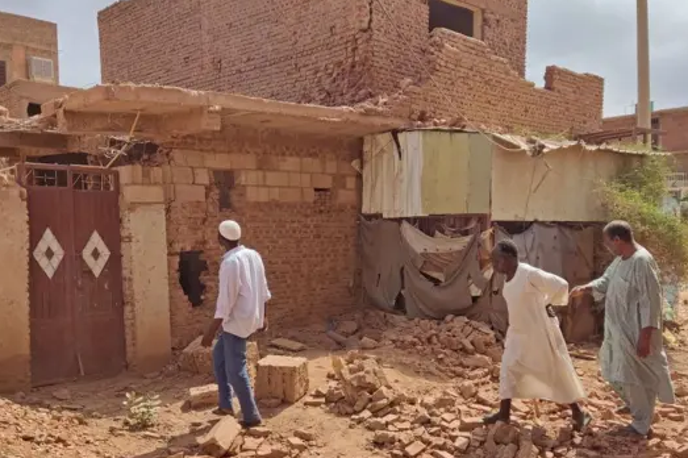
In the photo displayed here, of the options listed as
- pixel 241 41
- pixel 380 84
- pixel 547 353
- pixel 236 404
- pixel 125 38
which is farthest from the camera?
pixel 125 38

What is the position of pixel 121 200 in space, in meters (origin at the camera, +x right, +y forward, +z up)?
(-2.66, 7.47, 0.34)

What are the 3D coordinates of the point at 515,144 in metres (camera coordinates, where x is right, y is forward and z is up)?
(2.44, 8.96, 1.21)

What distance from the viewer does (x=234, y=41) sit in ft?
38.6

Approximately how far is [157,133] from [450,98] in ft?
15.9

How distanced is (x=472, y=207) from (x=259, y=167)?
3065mm

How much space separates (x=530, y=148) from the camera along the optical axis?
29.9 ft

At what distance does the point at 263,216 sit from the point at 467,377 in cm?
355

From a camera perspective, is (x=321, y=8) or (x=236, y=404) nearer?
(x=236, y=404)

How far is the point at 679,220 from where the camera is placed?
9.54 meters

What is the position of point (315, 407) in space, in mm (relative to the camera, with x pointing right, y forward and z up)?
(-286, 6116, -1761)

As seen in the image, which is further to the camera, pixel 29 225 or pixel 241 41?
pixel 241 41

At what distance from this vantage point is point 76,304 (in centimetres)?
708

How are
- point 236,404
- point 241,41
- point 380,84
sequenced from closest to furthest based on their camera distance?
point 236,404 → point 380,84 → point 241,41

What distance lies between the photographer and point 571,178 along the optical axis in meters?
9.93

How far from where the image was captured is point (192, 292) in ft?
26.6

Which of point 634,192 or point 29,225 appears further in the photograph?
point 634,192

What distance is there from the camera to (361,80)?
383 inches

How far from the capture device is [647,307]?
499 centimetres

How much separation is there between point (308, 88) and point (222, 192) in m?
2.90

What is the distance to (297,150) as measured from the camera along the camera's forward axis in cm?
919

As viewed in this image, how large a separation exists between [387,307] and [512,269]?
4.60 metres

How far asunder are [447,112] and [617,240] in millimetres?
5449
